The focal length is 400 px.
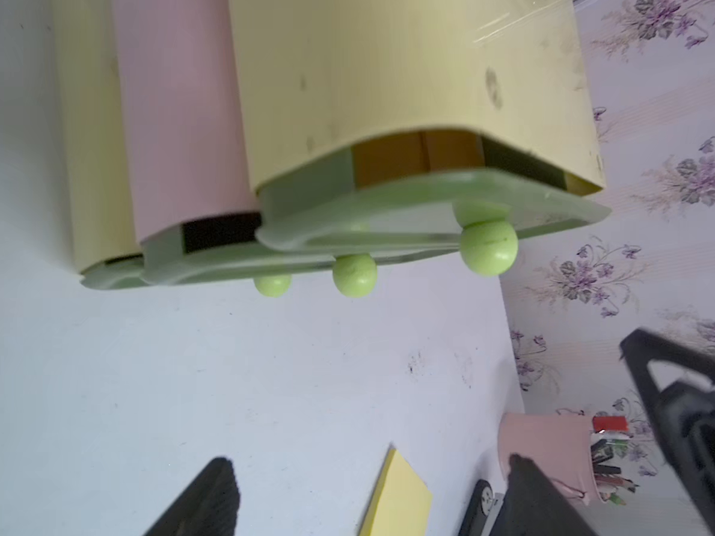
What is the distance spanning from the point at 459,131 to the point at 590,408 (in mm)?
730

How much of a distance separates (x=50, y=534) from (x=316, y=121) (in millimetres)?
231

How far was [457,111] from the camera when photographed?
87 millimetres

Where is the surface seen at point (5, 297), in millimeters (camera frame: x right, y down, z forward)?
(-169, 13, 208)

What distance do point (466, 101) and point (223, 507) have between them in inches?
3.91

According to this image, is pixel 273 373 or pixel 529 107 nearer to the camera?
pixel 529 107

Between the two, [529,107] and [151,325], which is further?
[151,325]

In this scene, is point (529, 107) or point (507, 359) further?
point (507, 359)

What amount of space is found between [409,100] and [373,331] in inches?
12.87

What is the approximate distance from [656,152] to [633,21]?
19.0 cm

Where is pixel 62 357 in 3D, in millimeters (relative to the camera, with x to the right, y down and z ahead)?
(-151, 43, 220)

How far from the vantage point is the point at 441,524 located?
425 mm

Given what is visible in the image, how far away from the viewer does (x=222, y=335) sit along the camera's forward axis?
11.24 inches

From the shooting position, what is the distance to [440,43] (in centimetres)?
8.8

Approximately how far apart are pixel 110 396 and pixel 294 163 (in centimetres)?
19.9

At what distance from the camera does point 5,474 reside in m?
0.199

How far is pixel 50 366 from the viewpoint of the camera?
216mm

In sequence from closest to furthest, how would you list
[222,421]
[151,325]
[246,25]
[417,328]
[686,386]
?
[246,25] < [686,386] < [151,325] < [222,421] < [417,328]

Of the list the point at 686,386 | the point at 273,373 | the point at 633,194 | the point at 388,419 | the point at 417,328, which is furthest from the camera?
the point at 633,194

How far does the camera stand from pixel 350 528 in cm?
33.9

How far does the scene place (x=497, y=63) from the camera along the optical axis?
0.338ft

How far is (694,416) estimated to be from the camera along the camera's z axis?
0.645 feet

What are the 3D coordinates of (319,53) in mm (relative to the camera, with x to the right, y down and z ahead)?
(-9, -46, 92)
